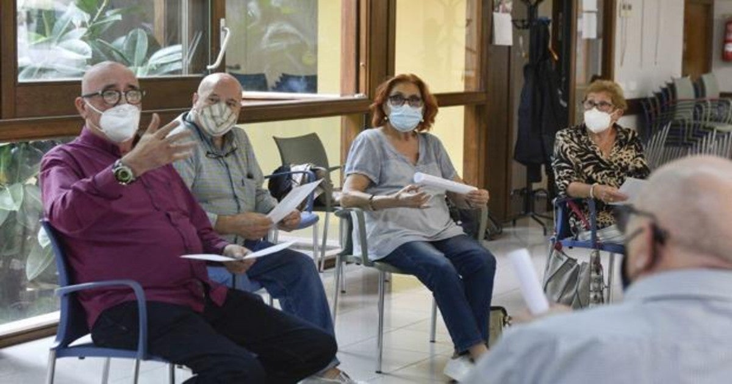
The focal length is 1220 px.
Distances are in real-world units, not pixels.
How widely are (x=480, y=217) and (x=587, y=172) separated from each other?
716 mm

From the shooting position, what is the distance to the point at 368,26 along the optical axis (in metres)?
7.24

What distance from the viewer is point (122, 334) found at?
343cm

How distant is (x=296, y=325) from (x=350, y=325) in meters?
2.00

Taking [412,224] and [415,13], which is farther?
[415,13]

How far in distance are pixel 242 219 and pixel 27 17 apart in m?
1.47

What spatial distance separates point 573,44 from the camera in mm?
9867

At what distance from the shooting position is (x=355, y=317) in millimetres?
5914

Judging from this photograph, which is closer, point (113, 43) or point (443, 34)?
point (113, 43)

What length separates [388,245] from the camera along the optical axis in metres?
4.88

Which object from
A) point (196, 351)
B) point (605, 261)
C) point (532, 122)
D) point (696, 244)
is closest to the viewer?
point (696, 244)

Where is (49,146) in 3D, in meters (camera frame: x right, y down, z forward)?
(-1.34, -0.19, 5.18)

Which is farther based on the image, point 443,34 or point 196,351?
point 443,34

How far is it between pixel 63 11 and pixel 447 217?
185 cm

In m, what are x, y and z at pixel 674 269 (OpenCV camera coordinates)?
(0.41, 0.10, 1.63)

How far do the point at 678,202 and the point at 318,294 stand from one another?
284 centimetres

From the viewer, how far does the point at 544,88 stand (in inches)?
352

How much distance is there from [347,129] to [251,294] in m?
3.49

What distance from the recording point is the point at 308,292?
4383 millimetres

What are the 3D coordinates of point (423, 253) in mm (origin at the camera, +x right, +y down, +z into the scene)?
(225, 244, 4809)

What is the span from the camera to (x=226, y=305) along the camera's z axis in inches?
148

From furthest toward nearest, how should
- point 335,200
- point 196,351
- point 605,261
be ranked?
point 605,261, point 335,200, point 196,351

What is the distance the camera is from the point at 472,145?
8.67 m
